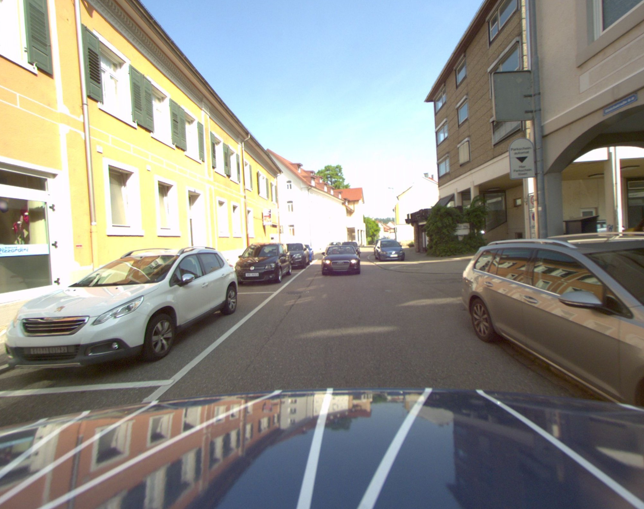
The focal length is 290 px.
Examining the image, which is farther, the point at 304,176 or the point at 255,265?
the point at 304,176

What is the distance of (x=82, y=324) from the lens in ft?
11.6

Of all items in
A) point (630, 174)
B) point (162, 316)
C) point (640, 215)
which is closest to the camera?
point (162, 316)

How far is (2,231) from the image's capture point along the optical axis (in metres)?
6.46

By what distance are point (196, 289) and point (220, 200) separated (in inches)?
415

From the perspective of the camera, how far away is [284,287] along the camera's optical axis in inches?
438

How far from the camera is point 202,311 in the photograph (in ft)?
17.5

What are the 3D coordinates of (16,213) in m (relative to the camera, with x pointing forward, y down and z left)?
(6.43, -0.89, 6.55)

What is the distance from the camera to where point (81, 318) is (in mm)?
3627

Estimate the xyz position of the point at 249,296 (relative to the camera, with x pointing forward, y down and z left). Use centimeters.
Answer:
(974, 136, 239)

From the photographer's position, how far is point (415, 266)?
16.7m

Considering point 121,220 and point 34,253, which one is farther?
point 121,220

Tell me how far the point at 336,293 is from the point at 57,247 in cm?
687

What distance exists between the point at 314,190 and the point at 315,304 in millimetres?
34017

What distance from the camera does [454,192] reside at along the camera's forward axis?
23723 millimetres

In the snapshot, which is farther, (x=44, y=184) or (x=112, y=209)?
(x=112, y=209)

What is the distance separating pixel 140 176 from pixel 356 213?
53.7 meters

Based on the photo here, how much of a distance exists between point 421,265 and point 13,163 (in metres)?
16.5

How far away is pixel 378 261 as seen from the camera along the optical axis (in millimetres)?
21839

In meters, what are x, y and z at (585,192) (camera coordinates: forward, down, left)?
(19.48, -4.27, -18.22)

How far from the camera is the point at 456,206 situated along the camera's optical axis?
76.2 feet

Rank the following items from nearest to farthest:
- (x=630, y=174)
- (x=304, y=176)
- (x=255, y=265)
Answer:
1. (x=255, y=265)
2. (x=630, y=174)
3. (x=304, y=176)

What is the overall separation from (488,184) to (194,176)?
18292 millimetres
